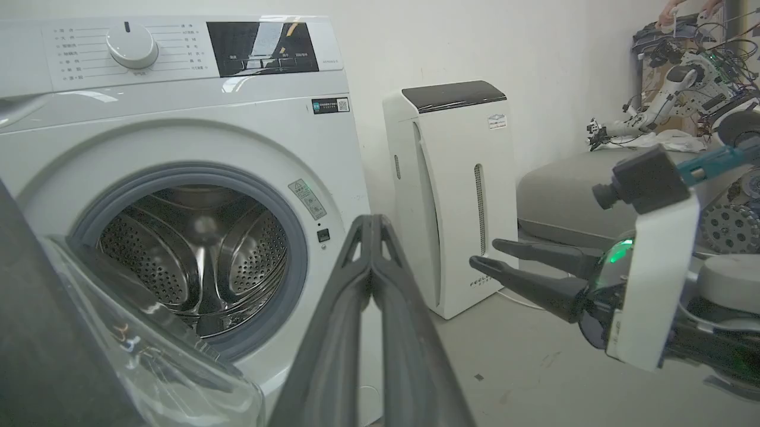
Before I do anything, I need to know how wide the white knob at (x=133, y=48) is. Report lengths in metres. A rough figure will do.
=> 0.05
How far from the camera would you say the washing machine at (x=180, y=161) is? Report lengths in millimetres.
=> 414
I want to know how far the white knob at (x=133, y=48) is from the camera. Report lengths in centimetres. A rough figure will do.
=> 35
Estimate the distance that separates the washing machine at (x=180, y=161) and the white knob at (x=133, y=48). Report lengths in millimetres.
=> 151
